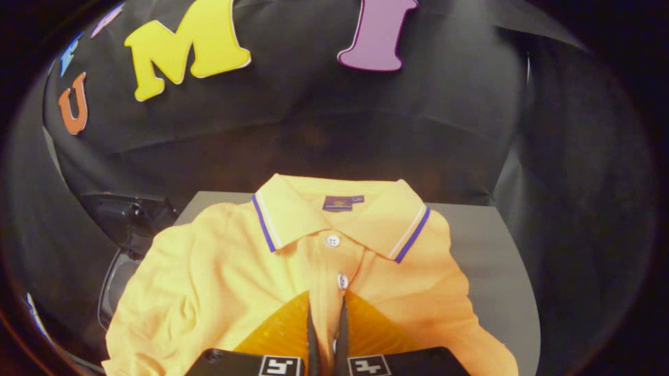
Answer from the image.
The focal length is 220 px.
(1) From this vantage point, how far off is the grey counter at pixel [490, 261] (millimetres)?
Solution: 152
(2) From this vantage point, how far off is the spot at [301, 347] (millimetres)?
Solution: 68
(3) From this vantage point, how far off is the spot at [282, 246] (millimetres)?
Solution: 147
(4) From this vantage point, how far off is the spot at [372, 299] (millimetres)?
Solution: 117
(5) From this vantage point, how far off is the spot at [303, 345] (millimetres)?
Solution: 70
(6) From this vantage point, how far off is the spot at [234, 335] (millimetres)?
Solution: 93
